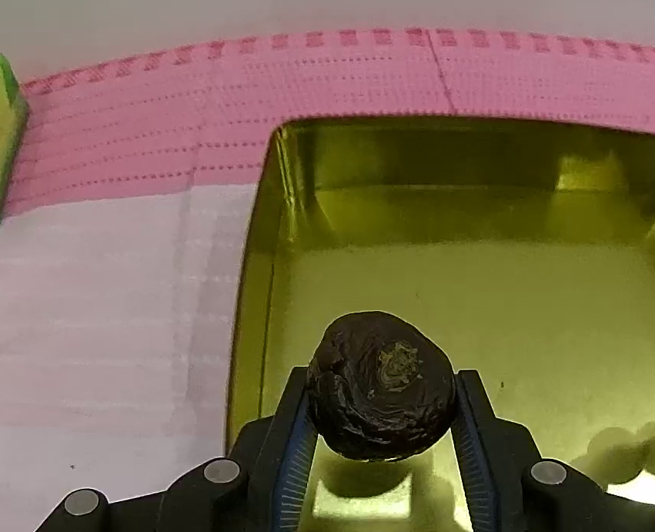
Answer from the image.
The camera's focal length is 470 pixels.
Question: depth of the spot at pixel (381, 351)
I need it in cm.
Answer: That's 10.5 centimetres.

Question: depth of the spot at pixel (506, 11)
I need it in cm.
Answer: That's 31.8 centimetres.

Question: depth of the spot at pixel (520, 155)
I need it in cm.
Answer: That's 21.6 centimetres.

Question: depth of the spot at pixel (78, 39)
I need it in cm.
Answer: That's 32.6 centimetres.

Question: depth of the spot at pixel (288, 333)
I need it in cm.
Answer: That's 20.2 centimetres.

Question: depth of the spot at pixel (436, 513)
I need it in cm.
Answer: That's 15.5 centimetres.

